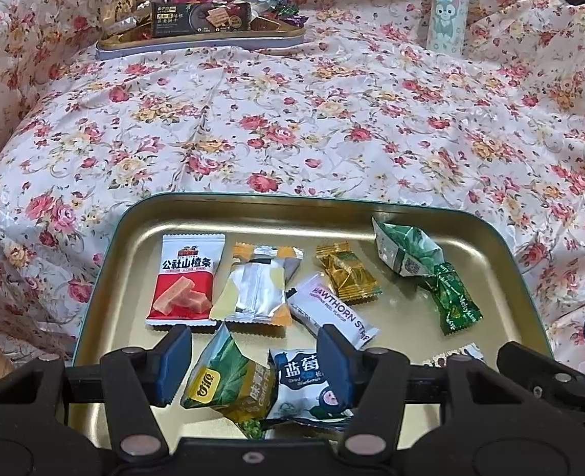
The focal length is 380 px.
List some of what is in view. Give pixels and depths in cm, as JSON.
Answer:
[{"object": "green-yellow packet", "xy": [226, 379], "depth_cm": 19.0}]

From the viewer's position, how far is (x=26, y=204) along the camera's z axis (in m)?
0.286

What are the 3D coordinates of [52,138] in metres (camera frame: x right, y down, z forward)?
(-0.253, -0.109, 0.340)

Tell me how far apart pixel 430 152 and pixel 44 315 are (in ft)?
1.480

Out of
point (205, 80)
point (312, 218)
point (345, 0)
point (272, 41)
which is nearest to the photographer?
point (312, 218)

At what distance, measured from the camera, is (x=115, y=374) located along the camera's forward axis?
3.20 inches

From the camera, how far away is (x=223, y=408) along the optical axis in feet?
0.620

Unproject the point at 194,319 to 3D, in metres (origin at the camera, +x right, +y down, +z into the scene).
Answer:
(-0.064, 0.053, 0.240)

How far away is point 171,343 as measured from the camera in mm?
116

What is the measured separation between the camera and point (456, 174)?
0.360m

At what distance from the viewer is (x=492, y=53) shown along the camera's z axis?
538 millimetres

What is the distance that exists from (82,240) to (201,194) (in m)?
0.110

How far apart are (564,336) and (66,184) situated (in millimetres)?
544

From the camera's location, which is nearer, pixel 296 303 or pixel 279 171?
pixel 296 303

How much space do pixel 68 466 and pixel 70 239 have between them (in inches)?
11.08

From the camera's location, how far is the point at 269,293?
251mm

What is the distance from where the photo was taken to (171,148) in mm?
342

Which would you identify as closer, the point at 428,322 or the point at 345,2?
the point at 428,322
